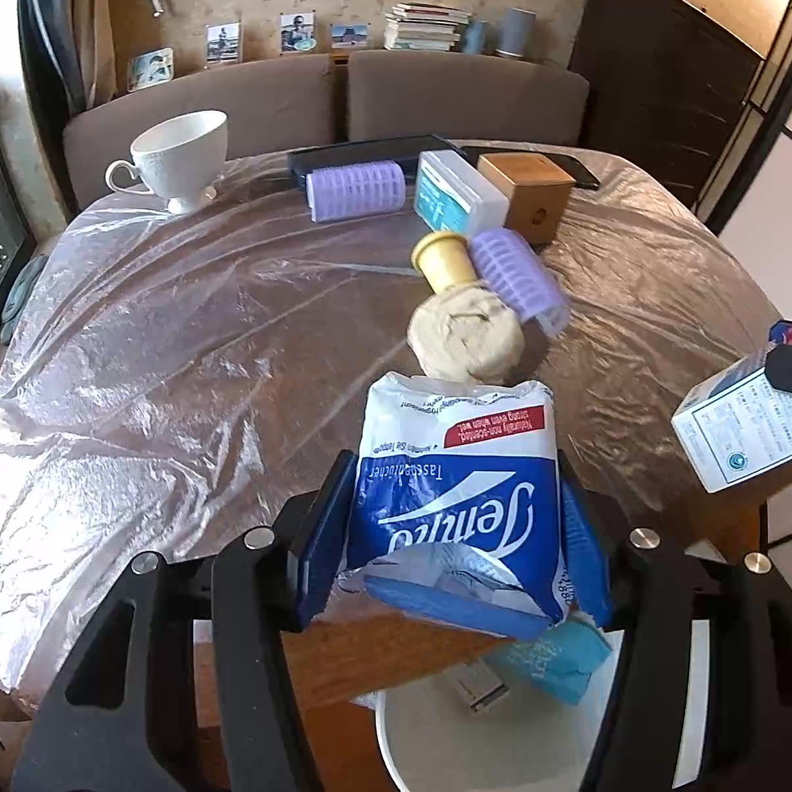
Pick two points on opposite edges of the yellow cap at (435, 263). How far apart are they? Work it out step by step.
Actual size ≈ 3.1 cm
Endpoints: (416, 270), (468, 253)
Size in the image = sqrt((468 - 416)^2 + (270 - 253)^2) = 55 px
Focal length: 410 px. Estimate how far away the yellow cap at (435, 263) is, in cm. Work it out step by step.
Distance from the camera = focal length * actual size / size in the image = 410 * 3.1 / 55 = 23.1 cm
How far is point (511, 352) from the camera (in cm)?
18.6
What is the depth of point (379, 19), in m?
1.00
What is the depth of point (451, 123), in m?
1.18
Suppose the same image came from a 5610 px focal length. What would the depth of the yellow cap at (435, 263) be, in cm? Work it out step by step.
Distance from the camera = focal length * actual size / size in the image = 5610 * 3.1 / 55 = 316.2 cm
